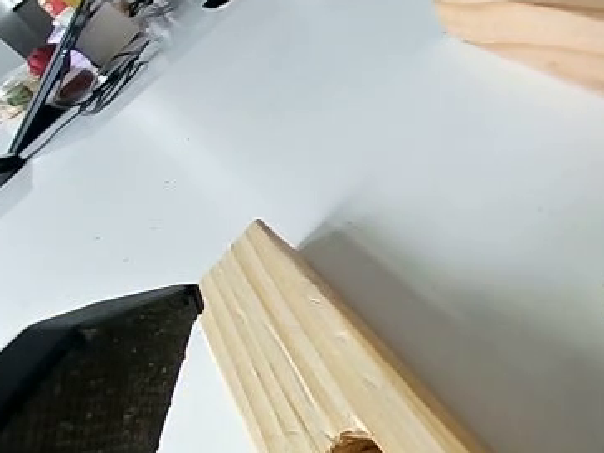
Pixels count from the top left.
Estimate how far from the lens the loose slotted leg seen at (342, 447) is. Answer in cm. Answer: 10.3
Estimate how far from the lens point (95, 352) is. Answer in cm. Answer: 7.2
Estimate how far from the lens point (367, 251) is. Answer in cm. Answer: 17.1
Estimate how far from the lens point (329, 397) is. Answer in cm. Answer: 11.3
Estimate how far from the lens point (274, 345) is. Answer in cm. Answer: 13.7
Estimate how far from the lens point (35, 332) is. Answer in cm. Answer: 7.3
